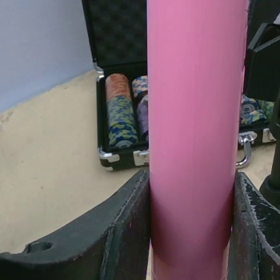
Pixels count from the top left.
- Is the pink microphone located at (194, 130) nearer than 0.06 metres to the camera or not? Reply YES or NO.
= NO
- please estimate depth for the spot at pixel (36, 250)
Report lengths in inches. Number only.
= 3.0
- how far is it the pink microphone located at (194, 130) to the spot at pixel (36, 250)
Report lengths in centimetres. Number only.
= 5.5
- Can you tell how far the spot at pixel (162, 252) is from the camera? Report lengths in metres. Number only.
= 0.129
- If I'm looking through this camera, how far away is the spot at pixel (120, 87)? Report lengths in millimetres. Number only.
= 565
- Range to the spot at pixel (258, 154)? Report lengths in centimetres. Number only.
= 47.4
